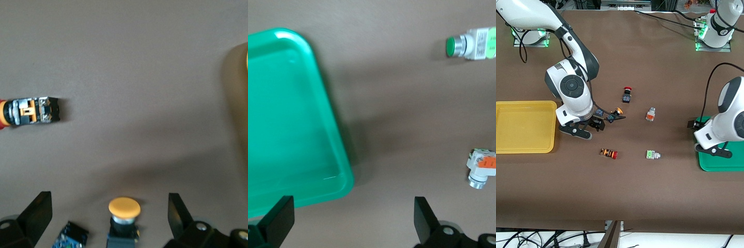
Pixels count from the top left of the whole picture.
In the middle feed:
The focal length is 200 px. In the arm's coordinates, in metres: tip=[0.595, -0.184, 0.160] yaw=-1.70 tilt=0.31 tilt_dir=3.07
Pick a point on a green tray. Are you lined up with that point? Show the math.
Green tray: at (329, 127)
Spot straight below the gripper: (358, 122)
Error right in the picture ≈ -0.040 m
Error up in the picture ≈ 0.006 m (as if seen from straight overhead; perspective puts the point's pixel below the landing spot)
Picture right, in the arm's axes = (cos(yaw), sin(yaw)) = (cos(-1.70), sin(-1.70)) = (-0.129, -0.992)
Picture up, in the arm's axes = (-sin(yaw), cos(yaw)) = (0.992, -0.129)
Move = error right * picture right + error up * picture up = -0.040 * (-0.129, -0.992) + 0.006 * (0.992, -0.129) = (0.011, 0.039) m
New position = tip + move = (0.595, -0.184) + (0.011, 0.039) = (0.606, -0.145) m
Length of the move = sqrt(0.011^2 + 0.039^2) = 0.041 m
Lined up (within 0.02 m)? 0.041 >= 0.02, so no
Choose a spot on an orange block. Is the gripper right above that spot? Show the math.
Orange block: at (482, 165)
Spot straight below the gripper: (358, 122)
Error right in the picture ≈ 0.195 m
Error up in the picture ≈ -0.071 m
Picture right, in the arm's axes = (cos(yaw), sin(yaw)) = (cos(-1.70), sin(-1.70)) = (-0.129, -0.992)
Picture up, in the arm's axes = (-sin(yaw), cos(yaw)) = (0.992, -0.129)
Move = error right * picture right + error up * picture up = 0.195 * (-0.129, -0.992) + (-0.071) * (0.992, -0.129) = (-0.096, -0.184) m
New position = tip + move = (0.595, -0.184) + (-0.096, -0.184) = (0.499, -0.368) m
Length of the move = sqrt((-0.096)^2 + (-0.184)^2) = 0.208 m
Lined up (within 0.02 m)? 0.208 >= 0.02, so no
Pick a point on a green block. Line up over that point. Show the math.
Green block: at (473, 43)
Spot straight below the gripper: (358, 122)
Error right in the picture ≈ 0.153 m
Error up in the picture ≈ 0.113 m
Picture right, in the arm's axes = (cos(yaw), sin(yaw)) = (cos(-1.70), sin(-1.70)) = (-0.129, -0.992)
Picture up, in the arm's axes = (-sin(yaw), cos(yaw)) = (0.992, -0.129)
Move = error right * picture right + error up * picture up = 0.153 * (-0.129, -0.992) + 0.113 * (0.992, -0.129) = (0.092, -0.166) m
New position = tip + move = (0.595, -0.184) + (0.092, -0.166) = (0.687, -0.350) m
Length of the move = sqrt(0.092^2 + (-0.166)^2) = 0.190 m
Lined up already (within 0.02 m)? 0.190 >= 0.02, so no
